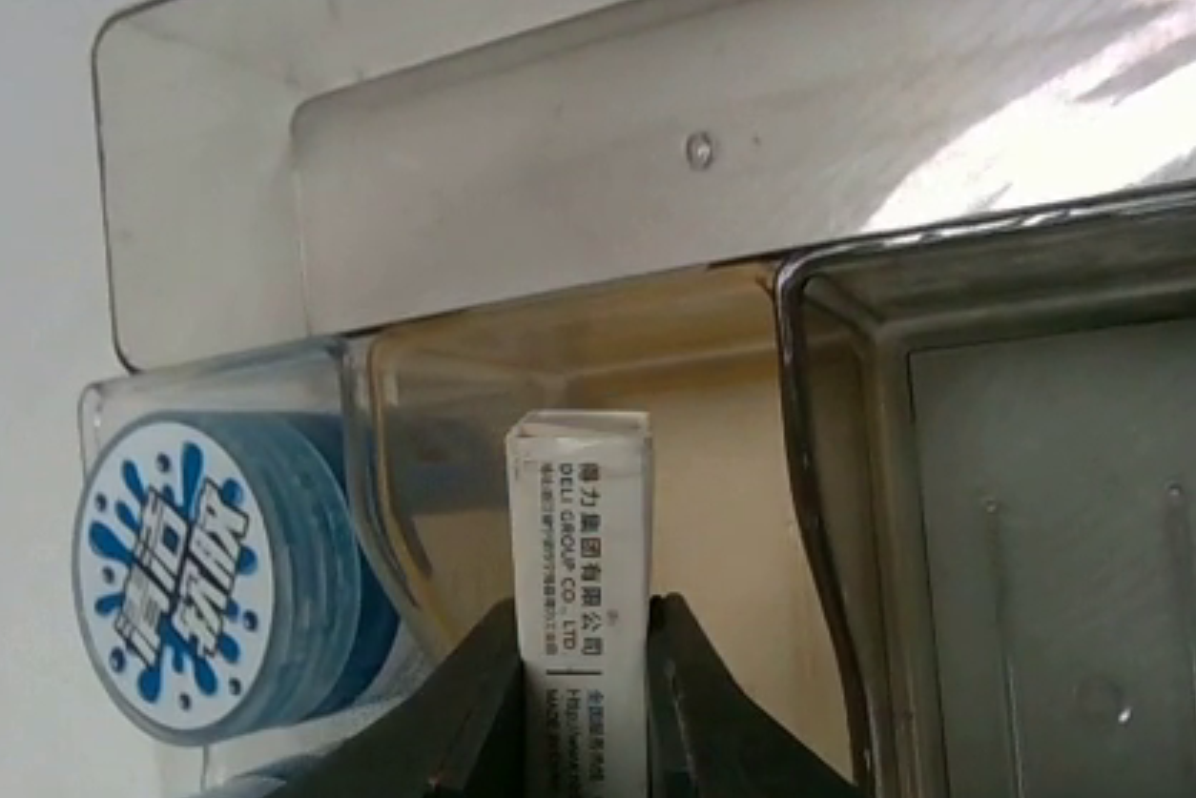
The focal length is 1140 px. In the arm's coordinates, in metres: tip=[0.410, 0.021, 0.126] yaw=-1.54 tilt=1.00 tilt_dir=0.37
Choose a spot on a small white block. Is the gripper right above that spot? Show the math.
Small white block: pixel (579, 524)
Going straight down, the gripper lands at: (828, 582)
Gap right in the image ≈ 0.014 m, after correcting for the viewing angle (in raw pixels, the point is left of the landing spot)
Gap up in the image ≈ 0.013 m
Image right, in the arm's axes = (cos(yaw), sin(yaw)) = (cos(-1.54), sin(-1.54)) = (0.031, -1.000)
Image up, in the arm's axes = (-sin(yaw), cos(yaw)) = (1.000, 0.031)
Move = gap right × image right + gap up × image up = 0.014 × (0.031, -1.000) + 0.013 × (1.000, 0.031) = (0.013, -0.014) m
New position = tip + move = (0.410, 0.021) + (0.013, -0.014) = (0.423, 0.007) m
Length of the move = √(0.013² + (-0.014)²) = 0.019 m
Lined up (within 0.02 m)? 0.019 < 0.02, so yes
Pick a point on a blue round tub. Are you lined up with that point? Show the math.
Blue round tub: pixel (204, 567)
Going straight down, the gripper lands at: (828, 582)
Gap right in the image ≈ -0.093 m
Gap up in the image ≈ 0.006 m
Image right, in the arm's axes = (cos(yaw), sin(yaw)) = (cos(-1.54), sin(-1.54)) = (0.031, -1.000)
Image up, in the arm's axes = (-sin(yaw), cos(yaw)) = (1.000, 0.031)
Move = gap right × image right + gap up × image up = -0.093 × (0.031, -1.000) + 0.006 × (1.000, 0.031) = (0.003, 0.093) m
New position = tip + move = (0.410, 0.021) + (0.003, 0.093) = (0.413, 0.114) m
Length of the move = √(0.003² + 0.093²) = 0.093 m
Lined up (within 0.02 m)? 0.093 ≥ 0.02, so no
